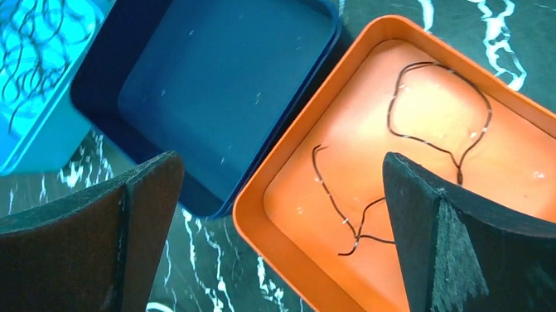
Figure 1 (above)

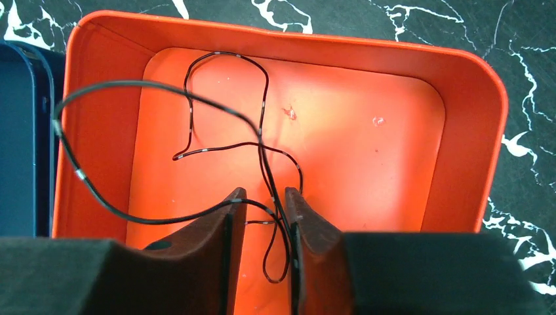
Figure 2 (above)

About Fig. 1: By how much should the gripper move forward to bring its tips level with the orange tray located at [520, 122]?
74 mm
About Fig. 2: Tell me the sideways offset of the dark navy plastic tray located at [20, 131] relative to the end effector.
left 175 mm
